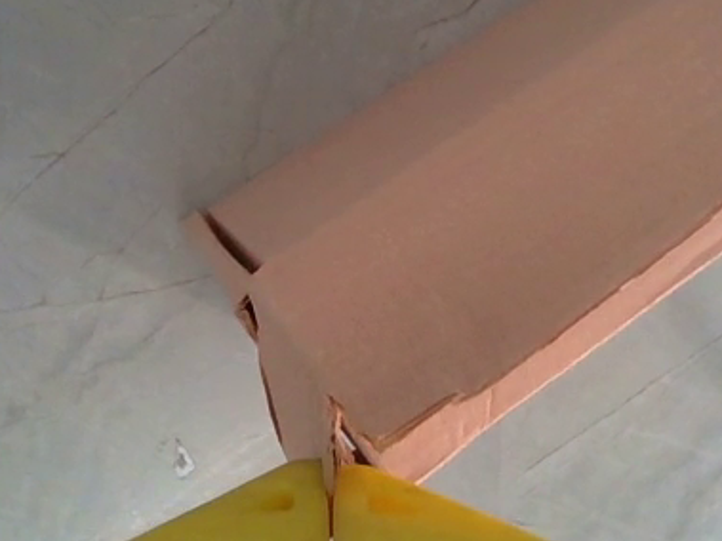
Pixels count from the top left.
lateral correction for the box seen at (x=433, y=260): right
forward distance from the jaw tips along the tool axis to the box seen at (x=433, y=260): 1.8cm
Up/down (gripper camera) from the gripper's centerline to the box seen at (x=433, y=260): up
